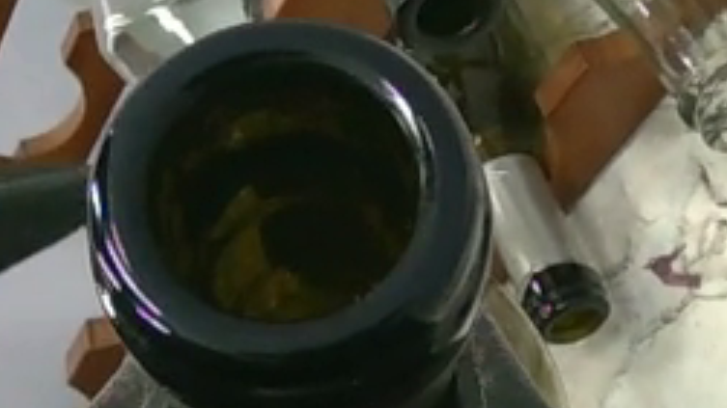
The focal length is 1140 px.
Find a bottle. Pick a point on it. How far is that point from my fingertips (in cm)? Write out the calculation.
Where the fingertips would meet: pixel (343, 336), depth ≈ 14.9 cm
Bottle: pixel (285, 177), depth ≈ 12.3 cm
Forward = object depth - fingertip depth = 12.3 - 14.9 = -2.6 cm
Right of the fingertips ≈ -0.5 cm
Down from the fingertips ≈ -2.1 cm
Total distance = √(forward² + right² + down²) = √((-2.6)² + (-0.5)² + (-2.1)²) = 3.4 cm
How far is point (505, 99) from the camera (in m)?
0.435
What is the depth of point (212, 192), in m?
0.118
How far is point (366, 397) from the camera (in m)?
0.101
